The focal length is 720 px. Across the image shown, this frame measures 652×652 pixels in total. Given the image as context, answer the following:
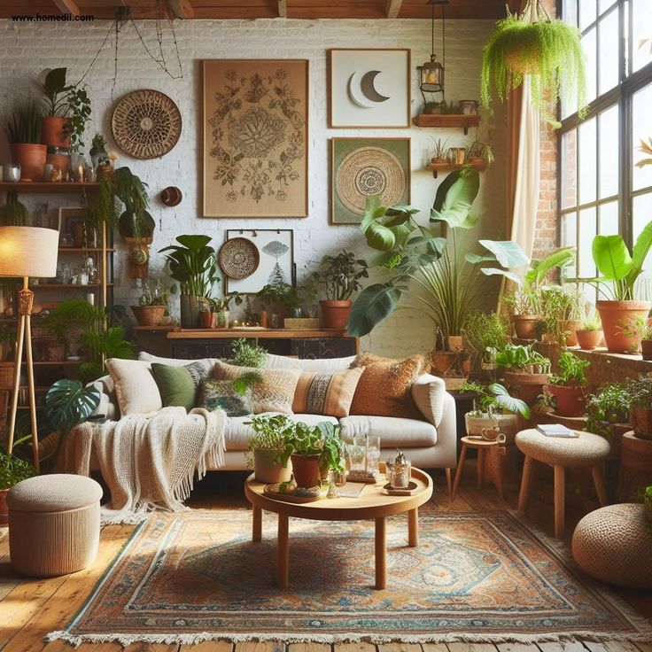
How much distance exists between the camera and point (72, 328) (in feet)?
20.5

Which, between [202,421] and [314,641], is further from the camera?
[202,421]

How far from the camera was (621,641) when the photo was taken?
8.50 ft

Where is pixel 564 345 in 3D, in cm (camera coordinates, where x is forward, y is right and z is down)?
(491, 163, 14)

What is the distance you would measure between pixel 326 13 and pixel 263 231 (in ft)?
6.57

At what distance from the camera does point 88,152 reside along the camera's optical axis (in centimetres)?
649

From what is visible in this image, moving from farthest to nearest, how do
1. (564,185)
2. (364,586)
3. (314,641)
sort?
(564,185) → (364,586) → (314,641)

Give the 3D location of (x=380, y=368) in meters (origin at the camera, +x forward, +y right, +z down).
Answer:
(4.93, 0.37, 0.29)

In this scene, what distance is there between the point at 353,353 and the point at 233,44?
297 cm

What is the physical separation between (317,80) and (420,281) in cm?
203

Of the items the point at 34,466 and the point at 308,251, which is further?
the point at 308,251

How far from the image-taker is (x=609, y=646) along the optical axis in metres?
2.57

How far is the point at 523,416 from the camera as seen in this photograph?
4418 millimetres

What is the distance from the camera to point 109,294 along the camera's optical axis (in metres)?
6.35

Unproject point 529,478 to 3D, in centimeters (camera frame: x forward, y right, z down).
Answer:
(411, 116, 87)

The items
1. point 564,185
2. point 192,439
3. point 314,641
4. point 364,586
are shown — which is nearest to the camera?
point 314,641

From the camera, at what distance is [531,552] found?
3.49 meters

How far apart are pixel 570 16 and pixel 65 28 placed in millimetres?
4315

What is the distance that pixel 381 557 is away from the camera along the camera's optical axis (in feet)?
10.1

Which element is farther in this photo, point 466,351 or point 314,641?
point 466,351

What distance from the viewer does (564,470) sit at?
4031 mm

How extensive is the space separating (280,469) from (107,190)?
3.60 meters

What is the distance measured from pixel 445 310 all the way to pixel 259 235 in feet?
5.89
